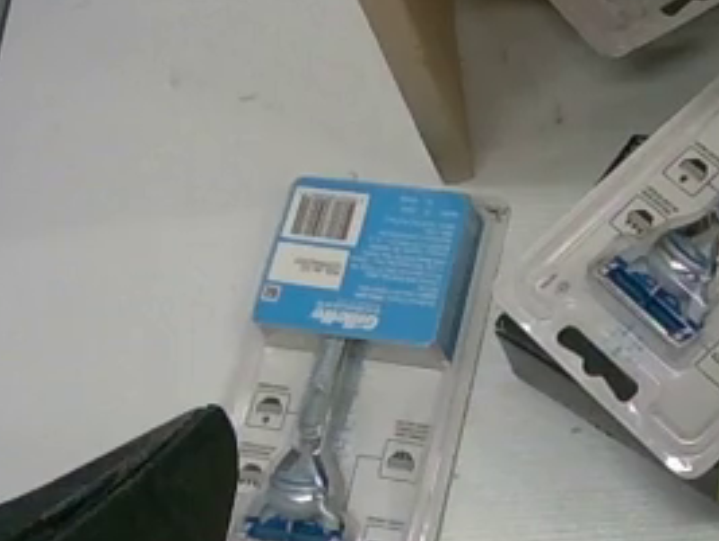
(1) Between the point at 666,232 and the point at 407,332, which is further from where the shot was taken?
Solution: The point at 407,332, by depth.
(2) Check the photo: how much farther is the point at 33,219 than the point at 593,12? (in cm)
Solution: My estimate is 10.2 centimetres.
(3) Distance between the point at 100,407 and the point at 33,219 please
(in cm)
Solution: It's about 10.7 centimetres.
